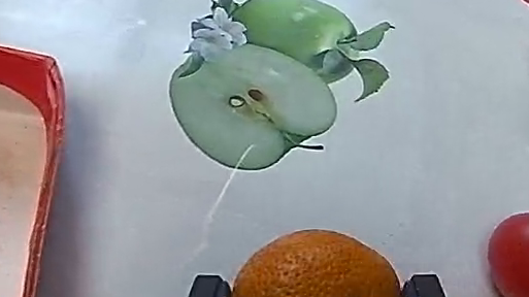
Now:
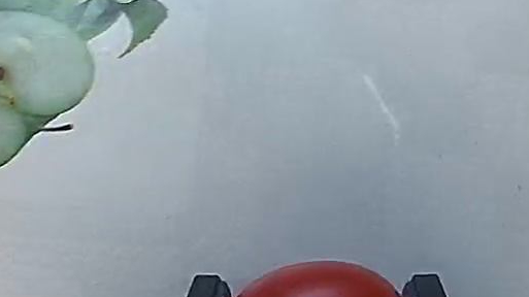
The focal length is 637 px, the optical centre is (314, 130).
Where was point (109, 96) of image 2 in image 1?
[348, 129]
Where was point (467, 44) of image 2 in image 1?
out of view
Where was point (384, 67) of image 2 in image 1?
out of view
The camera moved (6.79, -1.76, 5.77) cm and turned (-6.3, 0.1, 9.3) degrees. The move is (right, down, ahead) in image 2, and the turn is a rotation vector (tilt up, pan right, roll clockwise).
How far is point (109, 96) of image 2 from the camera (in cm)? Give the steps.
Match in image 1: (348, 129)
Lens distortion: too large to triangulate
Estimated depth ≈ 17.2 cm
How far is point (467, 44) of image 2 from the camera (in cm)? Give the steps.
Match in image 1: out of view, so can't triangulate
Estimated depth ≈ 19.7 cm
